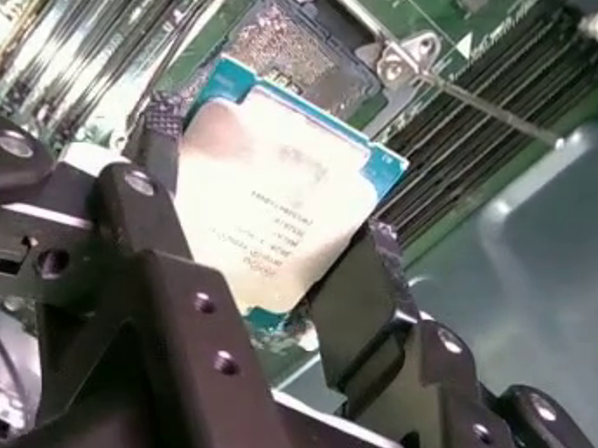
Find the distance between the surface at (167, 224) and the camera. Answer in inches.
Depth: 4.0 in.
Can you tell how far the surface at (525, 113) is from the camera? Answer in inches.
10.0 in or so.
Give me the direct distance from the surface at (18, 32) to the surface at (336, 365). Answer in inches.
The distance is about 6.2 in.
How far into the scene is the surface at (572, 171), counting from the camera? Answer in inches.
Estimated at 10.0 in.
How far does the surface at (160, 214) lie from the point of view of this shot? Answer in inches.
4.1 in.
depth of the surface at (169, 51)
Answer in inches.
Around 9.0 in.
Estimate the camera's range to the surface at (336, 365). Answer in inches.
Estimated at 5.4 in.
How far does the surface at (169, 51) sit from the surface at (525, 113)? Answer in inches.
~4.9 in
